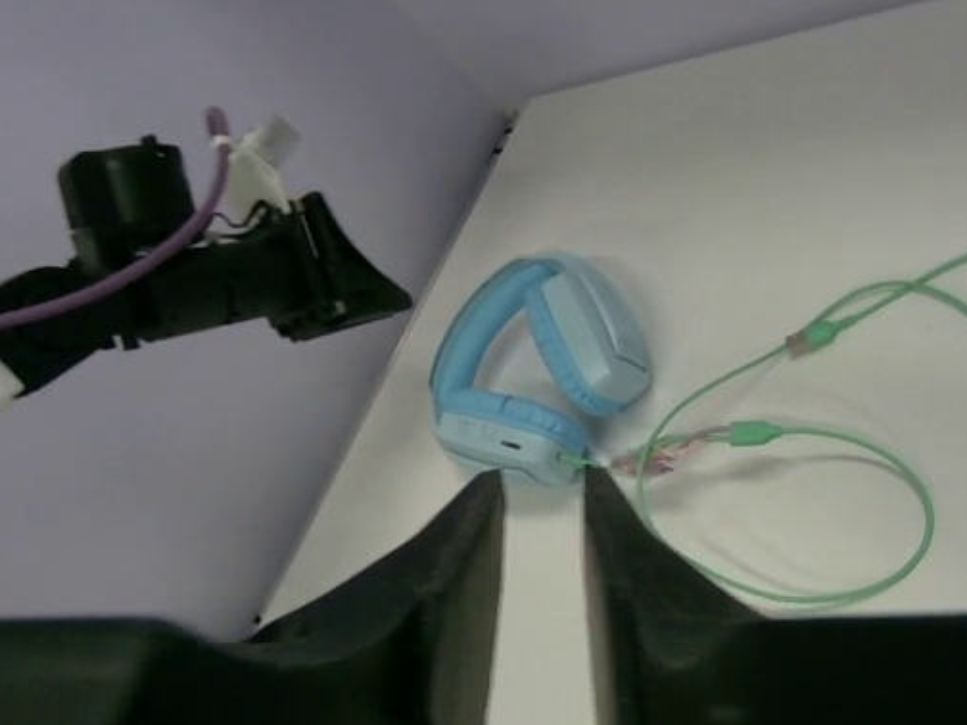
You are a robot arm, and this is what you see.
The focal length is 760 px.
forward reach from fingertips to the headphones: 10.8 inches
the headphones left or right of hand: Right
